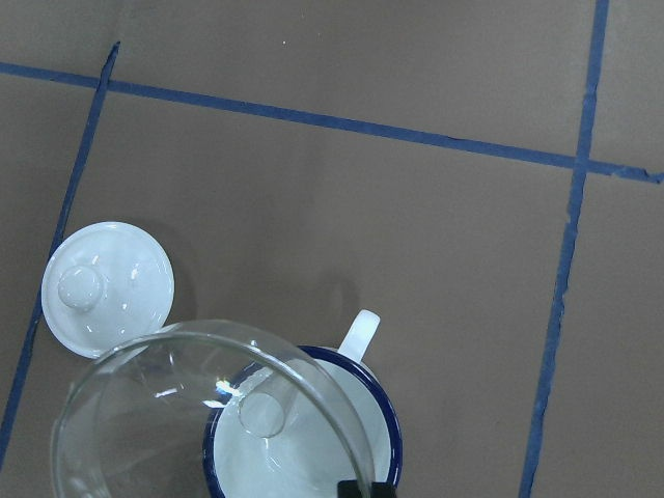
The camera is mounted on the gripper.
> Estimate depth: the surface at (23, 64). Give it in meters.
Roughly 0.429 meters.
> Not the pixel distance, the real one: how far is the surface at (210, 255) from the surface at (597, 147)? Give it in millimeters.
Roughly 314 millimeters.
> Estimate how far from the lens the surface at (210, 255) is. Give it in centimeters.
Roughly 39.0 centimeters.
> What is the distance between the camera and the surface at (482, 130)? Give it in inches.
Roughly 14.9 inches.
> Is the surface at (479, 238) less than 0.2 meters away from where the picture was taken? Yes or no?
No.
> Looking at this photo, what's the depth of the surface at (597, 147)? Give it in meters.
Roughly 0.369 meters.
